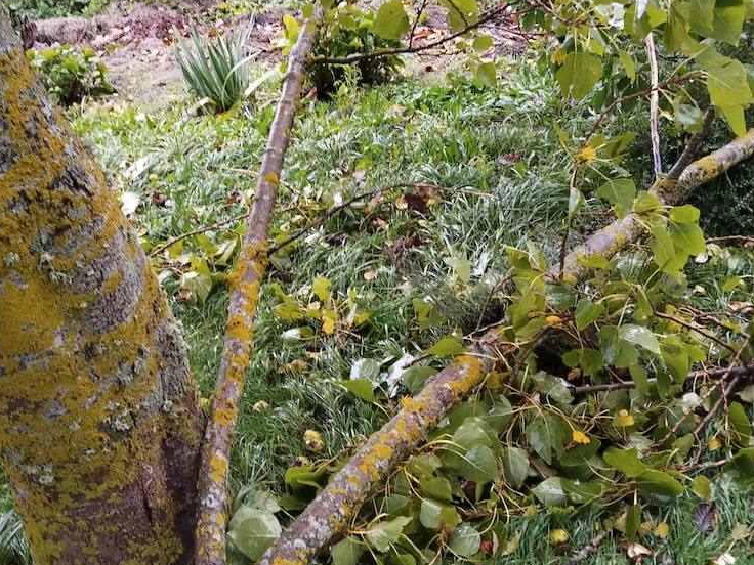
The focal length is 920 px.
Q1. Ignore everything else; how wide is the spiky grass clump at (216, 68)? (Unit: centimetres) Just the number.
A1. 31

Q2. What's the distance to the spiky grass clump at (216, 68) from the camera position? (Unit: centimetres) Just the number.
A2. 373

Q3. Need depth of the fallen branch at (242, 328) from the camera. (Unit: centimetres) Just the number.
A3. 174

